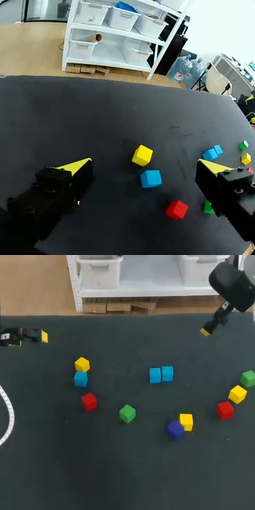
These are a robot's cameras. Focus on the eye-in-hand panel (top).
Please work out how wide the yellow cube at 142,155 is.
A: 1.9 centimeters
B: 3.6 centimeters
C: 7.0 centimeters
B
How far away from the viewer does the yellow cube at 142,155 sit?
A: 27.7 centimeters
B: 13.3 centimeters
A
